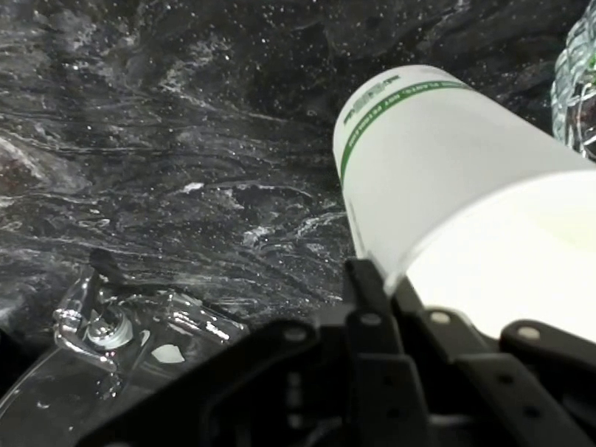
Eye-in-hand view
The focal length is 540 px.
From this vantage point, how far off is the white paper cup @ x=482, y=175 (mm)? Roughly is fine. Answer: 138 millimetres.
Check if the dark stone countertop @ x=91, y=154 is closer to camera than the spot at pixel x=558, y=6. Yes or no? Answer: No.
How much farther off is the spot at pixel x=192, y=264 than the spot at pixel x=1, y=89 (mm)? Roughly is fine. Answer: 113 millimetres.
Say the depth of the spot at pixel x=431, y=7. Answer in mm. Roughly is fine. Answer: 242 millimetres.
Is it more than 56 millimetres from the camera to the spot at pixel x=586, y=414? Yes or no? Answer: Yes.
